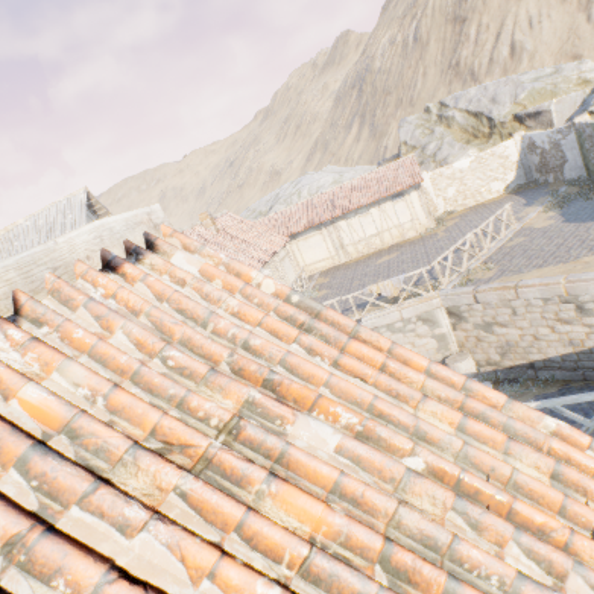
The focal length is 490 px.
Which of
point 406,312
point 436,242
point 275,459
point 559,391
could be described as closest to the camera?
point 275,459

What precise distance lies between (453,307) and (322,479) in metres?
17.1

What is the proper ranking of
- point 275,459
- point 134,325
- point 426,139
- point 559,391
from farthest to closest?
point 426,139, point 559,391, point 134,325, point 275,459

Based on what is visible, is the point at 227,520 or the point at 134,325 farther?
the point at 134,325

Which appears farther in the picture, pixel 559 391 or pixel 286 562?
pixel 559 391

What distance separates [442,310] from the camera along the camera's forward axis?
1824cm

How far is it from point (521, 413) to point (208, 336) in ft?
5.45

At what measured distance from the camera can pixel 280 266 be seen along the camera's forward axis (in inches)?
1011

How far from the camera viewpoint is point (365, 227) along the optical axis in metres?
30.5

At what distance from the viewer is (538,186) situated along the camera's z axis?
96.5 feet

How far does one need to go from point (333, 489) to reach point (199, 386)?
0.65m

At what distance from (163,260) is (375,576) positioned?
71.3 inches

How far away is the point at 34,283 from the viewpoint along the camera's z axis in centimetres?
211

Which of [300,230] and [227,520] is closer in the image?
[227,520]

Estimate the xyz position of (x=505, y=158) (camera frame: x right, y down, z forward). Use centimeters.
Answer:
(1283, -859, 3082)

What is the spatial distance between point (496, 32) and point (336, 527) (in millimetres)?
65134

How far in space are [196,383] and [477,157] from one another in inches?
1286

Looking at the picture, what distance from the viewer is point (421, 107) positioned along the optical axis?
6156 centimetres

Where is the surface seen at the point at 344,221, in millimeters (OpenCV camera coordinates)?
(2865, -4766, 30618)

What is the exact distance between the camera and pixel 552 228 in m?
20.4

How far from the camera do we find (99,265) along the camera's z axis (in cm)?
245

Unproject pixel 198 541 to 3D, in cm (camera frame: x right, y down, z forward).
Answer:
(-28, 68, 135)

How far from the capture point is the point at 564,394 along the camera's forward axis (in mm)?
15448
